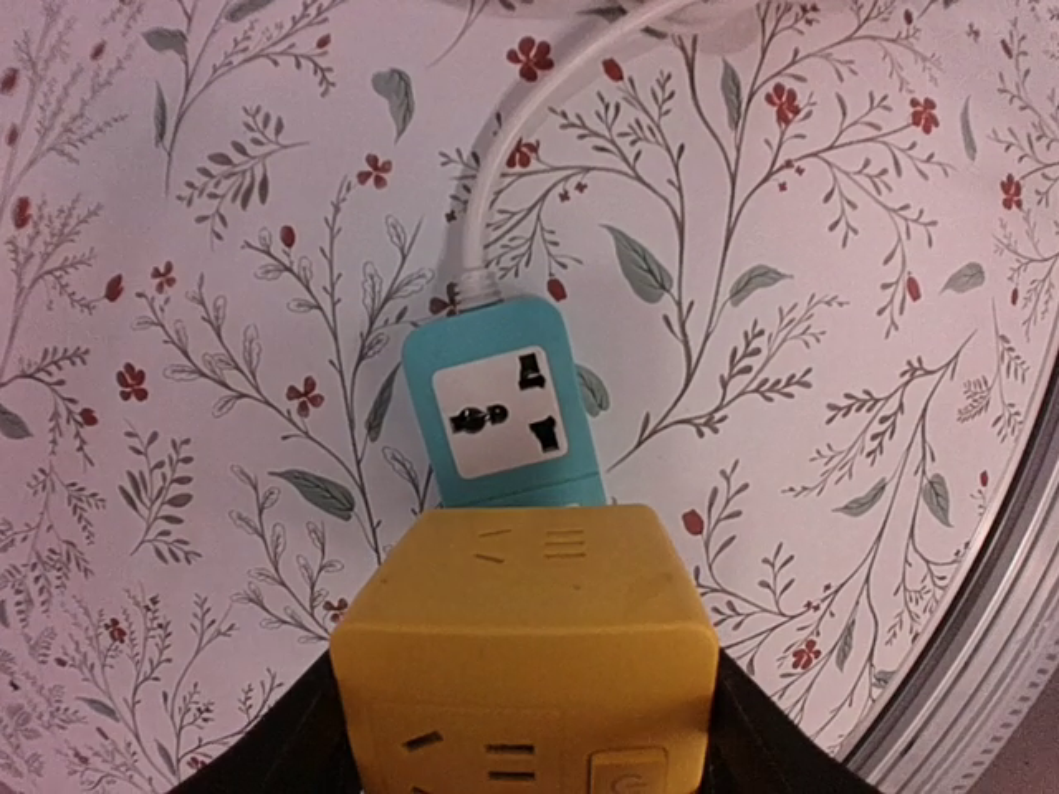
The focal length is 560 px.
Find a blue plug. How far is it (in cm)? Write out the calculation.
Location: (490, 373)
Endpoints: (423, 434), (580, 396)
Apparent span = sqrt((580 - 423)**2 + (434 - 396)**2) = 162 px
Physical span ~ 4.8 cm
Distance = focal length * physical span / apparent span = 560 * 4.8 / 162 = 16.6 cm
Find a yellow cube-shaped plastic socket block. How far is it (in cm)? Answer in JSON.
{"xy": [520, 652], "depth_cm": 7.4}
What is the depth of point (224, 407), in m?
0.192
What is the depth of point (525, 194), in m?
0.184
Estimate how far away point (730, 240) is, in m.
0.188
